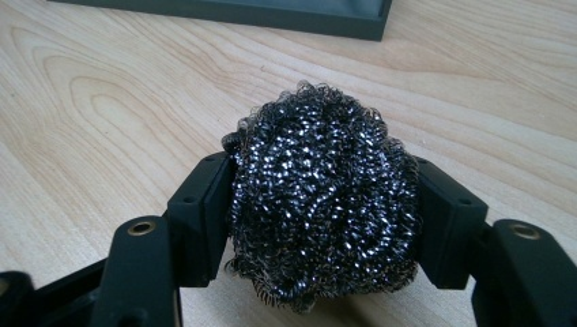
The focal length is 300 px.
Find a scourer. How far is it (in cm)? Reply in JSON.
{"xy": [325, 220], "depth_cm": 6.8}
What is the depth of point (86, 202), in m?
0.13
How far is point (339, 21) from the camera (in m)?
0.16
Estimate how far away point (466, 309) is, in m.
0.10
